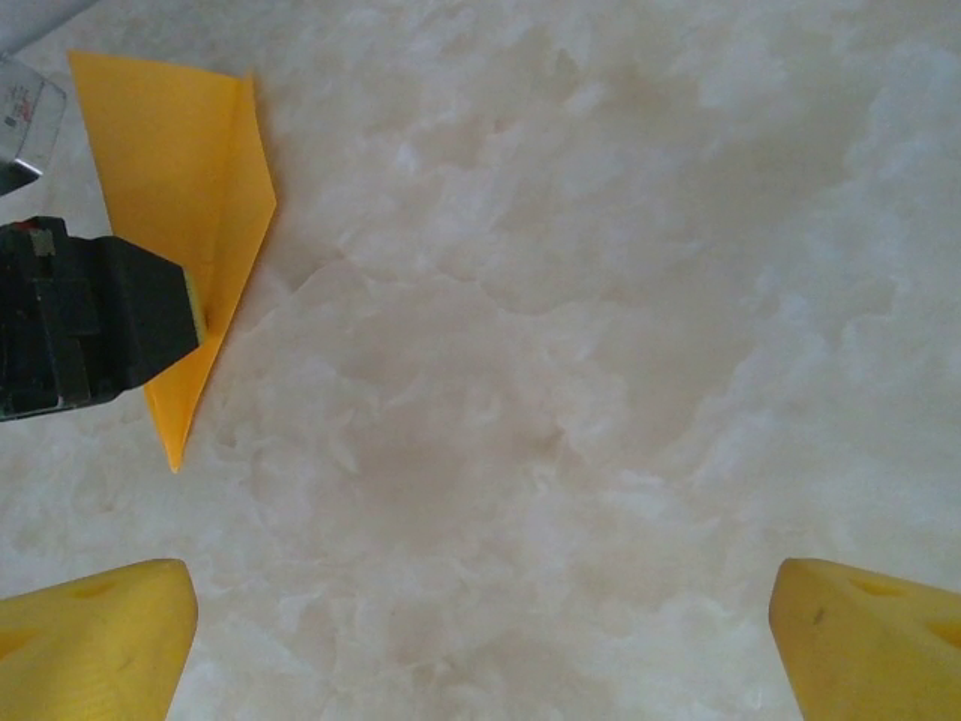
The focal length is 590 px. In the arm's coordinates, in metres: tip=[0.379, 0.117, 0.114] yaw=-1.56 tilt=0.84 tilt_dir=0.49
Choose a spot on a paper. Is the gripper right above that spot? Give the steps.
Paper: pixel (171, 131)
Where the gripper would land: (635, 560)
Error right in the image ~ -0.197 m
Error up in the image ~ 0.196 m
Image right, in the arm's axes = (cos(yaw), sin(yaw)) = (cos(-1.56), sin(-1.56)) = (0.011, -1.000)
Image up, in the arm's axes = (-sin(yaw), cos(yaw)) = (1.000, 0.011)
Move = error right * image right + error up * image up = -0.197 * (0.011, -1.000) + 0.196 * (1.000, 0.011) = (0.194, 0.199) m
Goal = tip + move = (0.379, 0.117) + (0.194, 0.199) = (0.573, 0.316) m
Distance to move = sqrt(0.194**2 + 0.199**2) = 0.278 m
Lined up (within 0.02 m)? 0.278 >= 0.02, so no
